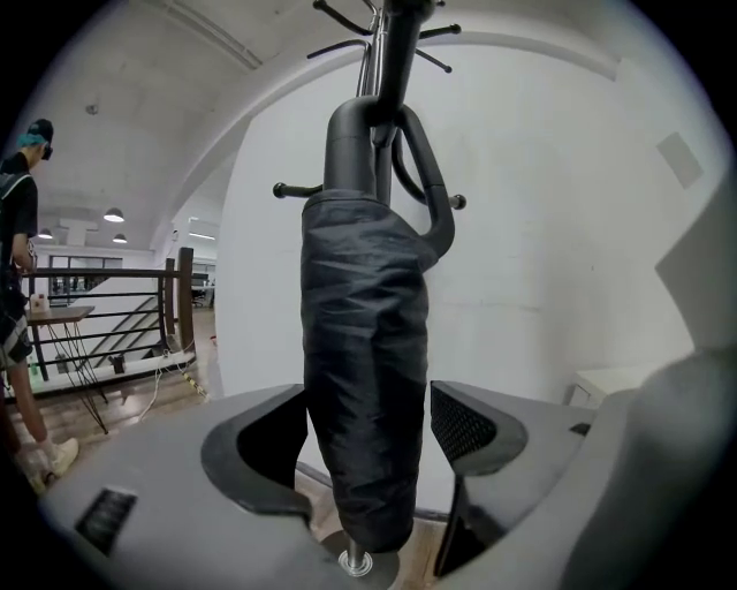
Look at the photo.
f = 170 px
**Find the depth of pixel x=285, y=280. Measure in inches.**
23.4 inches.

**Pixel x=248, y=228 is how far from the camera in inches?**
27.6 inches.

**I want to know how far pixel x=220, y=286 is from the camera. Measure in inches.**
31.6 inches.

**How far off is pixel x=458, y=353 from whoever took this picture in inches?**
15.3 inches.

**Where along the depth axis is pixel x=456, y=277, counting from the camera in inches?**
15.6 inches.

